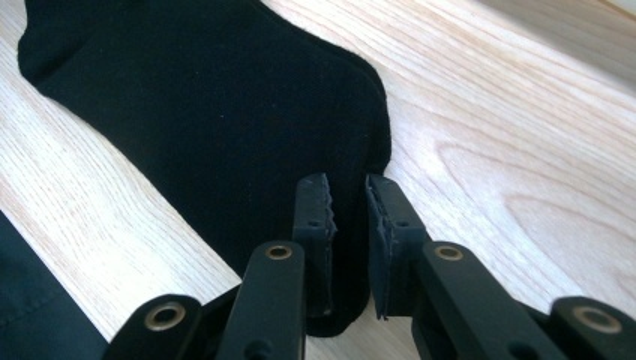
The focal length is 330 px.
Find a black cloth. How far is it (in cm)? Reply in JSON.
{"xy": [239, 108], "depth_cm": 11.3}
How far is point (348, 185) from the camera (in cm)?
9.5
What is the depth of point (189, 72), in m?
0.121
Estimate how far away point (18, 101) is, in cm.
15.0
